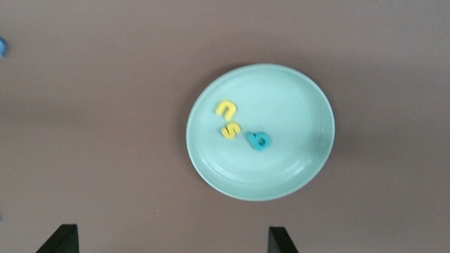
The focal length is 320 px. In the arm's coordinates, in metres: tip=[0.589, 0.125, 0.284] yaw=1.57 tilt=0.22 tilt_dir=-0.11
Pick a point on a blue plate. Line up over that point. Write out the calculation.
Blue plate: pixel (279, 102)
Spot straight below the gripper: (192, 89)
Gap right in the picture ≈ 0.118 m
Gap up in the picture ≈ -0.017 m
Picture right, in the arm's axes = (cos(yaw), sin(yaw)) = (cos(1.57), sin(1.57)) = (0.001, 1.000)
Picture up, in the arm's axes = (-sin(yaw), cos(yaw)) = (-1.000, 0.001)
Move = gap right * picture right + gap up * picture up = 0.118 * (0.001, 1.000) + (-0.017) * (-1.000, 0.001) = (0.017, 0.118) m
Target = tip + move = (0.589, 0.125) + (0.017, 0.118) = (0.606, 0.243) m
Distance to move = sqrt(0.017^2 + 0.118^2) = 0.119 m
Lined up to begin with (within 0.02 m)? 0.119 >= 0.02, so no
